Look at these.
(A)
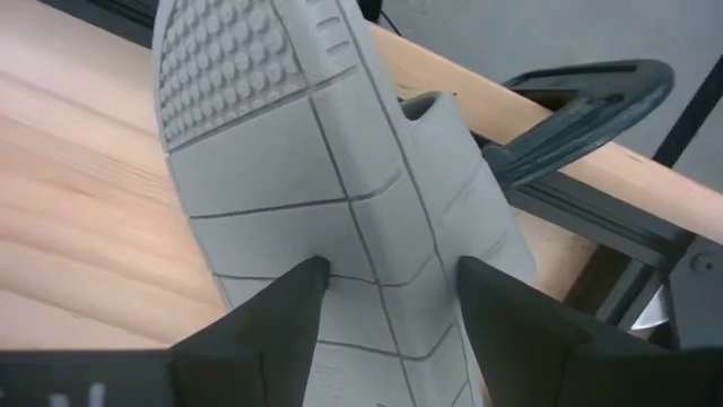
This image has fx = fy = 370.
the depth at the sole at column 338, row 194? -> Depth: 0.092 meters.
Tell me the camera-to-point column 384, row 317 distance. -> Its depth is about 0.100 meters.
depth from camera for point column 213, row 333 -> Roughly 0.061 meters from the viewpoint.
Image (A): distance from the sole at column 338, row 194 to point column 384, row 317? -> Just about 0.037 meters.
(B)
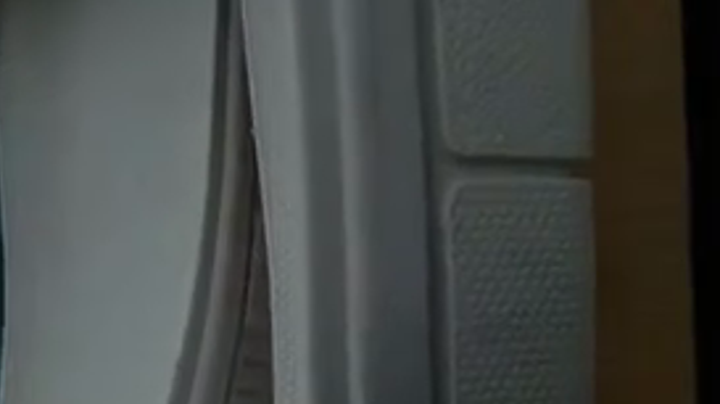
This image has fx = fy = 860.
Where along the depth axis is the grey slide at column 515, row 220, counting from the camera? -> Roughly 0.074 meters.
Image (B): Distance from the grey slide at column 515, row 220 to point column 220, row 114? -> Somewhere around 0.083 meters.
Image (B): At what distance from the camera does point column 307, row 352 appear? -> It's about 0.073 meters away.
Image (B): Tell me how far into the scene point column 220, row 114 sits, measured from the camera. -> Point column 220, row 114 sits about 0.147 meters away.
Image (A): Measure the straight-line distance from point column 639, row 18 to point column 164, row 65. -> 0.876 meters
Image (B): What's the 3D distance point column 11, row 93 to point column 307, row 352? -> Estimated: 0.150 meters.
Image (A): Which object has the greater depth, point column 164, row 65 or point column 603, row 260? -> Point column 603, row 260 is the farther one.
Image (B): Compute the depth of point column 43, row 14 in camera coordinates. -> Roughly 0.190 meters from the viewpoint.
